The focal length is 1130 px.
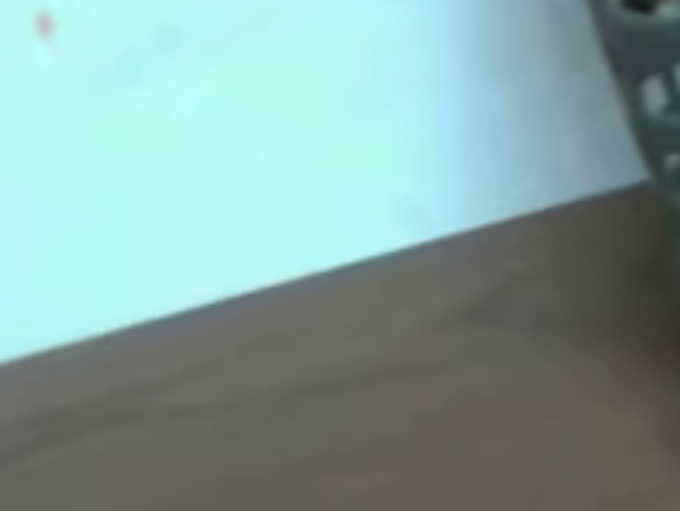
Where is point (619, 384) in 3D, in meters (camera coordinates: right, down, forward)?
(0.113, 0.052, 0.439)

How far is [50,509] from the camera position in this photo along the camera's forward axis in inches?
20.33

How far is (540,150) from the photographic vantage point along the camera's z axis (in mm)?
606

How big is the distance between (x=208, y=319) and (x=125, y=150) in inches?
3.93

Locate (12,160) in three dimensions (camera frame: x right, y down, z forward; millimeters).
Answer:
(-167, -48, 638)

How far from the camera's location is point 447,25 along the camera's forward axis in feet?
1.91

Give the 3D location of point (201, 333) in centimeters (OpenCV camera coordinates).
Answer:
(-7.1, 4.3, 63.1)

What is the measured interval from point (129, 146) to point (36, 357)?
0.14 metres

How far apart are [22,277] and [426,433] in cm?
30.2

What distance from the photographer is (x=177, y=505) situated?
0.48 meters

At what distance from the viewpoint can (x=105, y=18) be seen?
0.60 metres

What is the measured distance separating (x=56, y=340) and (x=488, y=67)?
11.64 inches

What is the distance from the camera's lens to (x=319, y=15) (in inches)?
23.10

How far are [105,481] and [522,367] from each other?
0.19 meters

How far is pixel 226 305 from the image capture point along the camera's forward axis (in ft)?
2.15

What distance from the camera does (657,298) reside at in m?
0.49

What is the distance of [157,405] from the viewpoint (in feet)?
1.87
